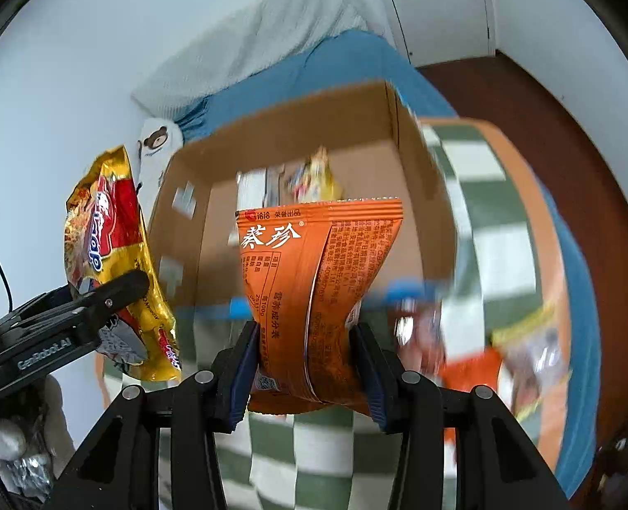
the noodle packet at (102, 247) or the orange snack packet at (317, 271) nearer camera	The orange snack packet
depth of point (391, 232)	0.10 meters
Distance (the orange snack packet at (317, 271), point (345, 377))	0.05 meters
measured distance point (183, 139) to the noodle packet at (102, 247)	1.40 meters
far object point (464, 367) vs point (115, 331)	Point (464, 367)
